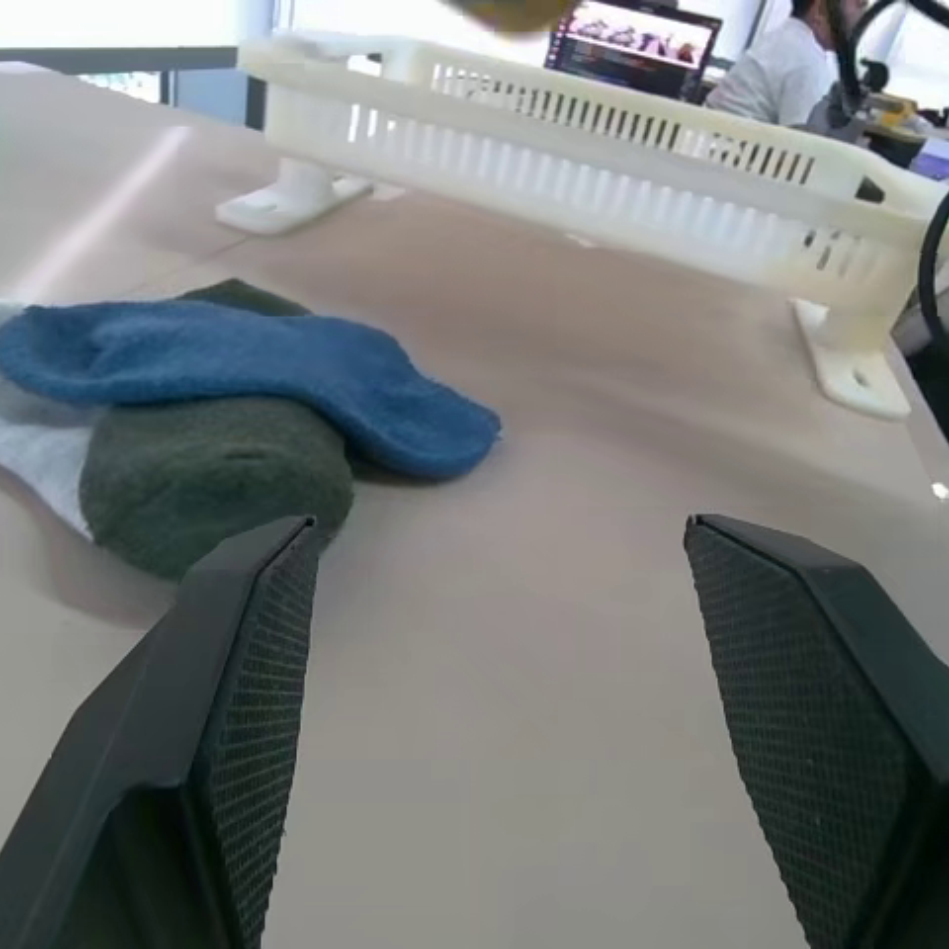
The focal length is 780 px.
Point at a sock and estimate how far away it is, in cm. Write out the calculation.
Position in the image: (178, 350)
Endpoints: (12, 319), (500, 423)
Size in pixels = √((500 - 12)² + (423 - 319)²) = 499 px
Physical size ≈ 17.5 cm
Distance = focal length · physical size / size in pixels = 780 · 17.5 / 499 = 27.4 cm
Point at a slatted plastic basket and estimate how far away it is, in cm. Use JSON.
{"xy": [728, 196], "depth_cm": 33.7}
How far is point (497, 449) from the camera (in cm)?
29.9
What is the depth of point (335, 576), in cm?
22.2
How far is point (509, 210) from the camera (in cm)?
37.9
